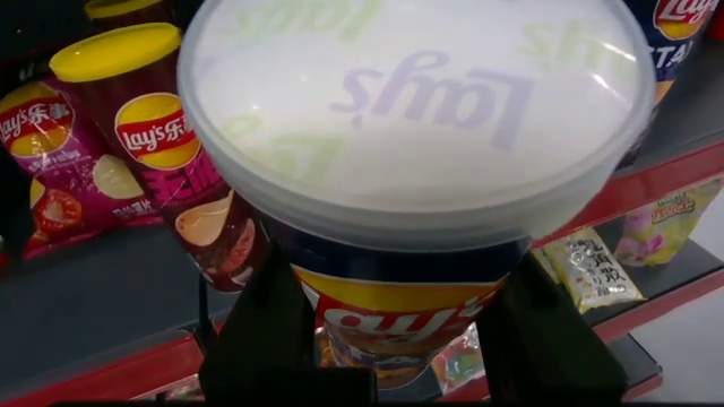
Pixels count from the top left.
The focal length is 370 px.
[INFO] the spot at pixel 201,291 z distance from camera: 13.0 inches
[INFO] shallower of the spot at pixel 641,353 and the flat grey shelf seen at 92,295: the flat grey shelf seen at 92,295
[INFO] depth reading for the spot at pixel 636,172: 13.9 inches
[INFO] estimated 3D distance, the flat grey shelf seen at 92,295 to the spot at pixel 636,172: 21.3 inches
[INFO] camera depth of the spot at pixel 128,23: 12.3 inches
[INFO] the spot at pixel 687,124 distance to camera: 15.9 inches
